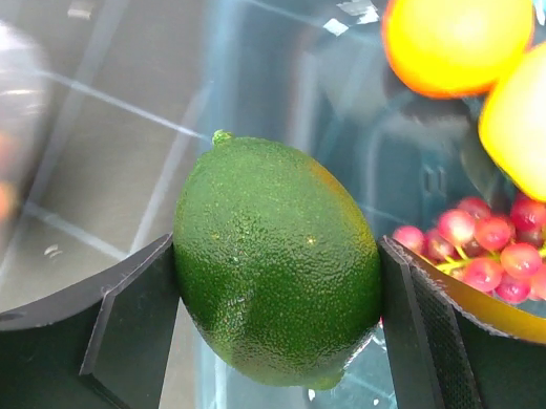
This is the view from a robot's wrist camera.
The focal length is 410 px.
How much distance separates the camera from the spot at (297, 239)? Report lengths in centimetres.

About 11.2 cm

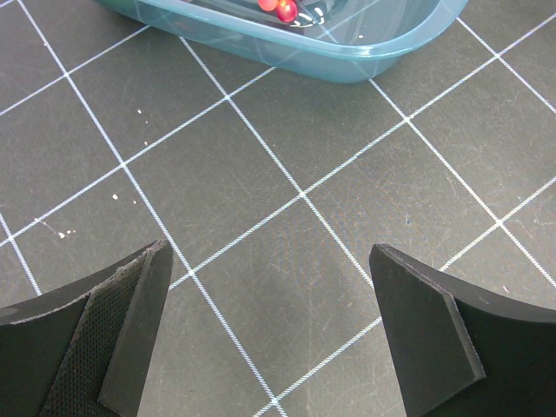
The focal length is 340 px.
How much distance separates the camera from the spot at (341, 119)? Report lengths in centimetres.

About 28.6 cm

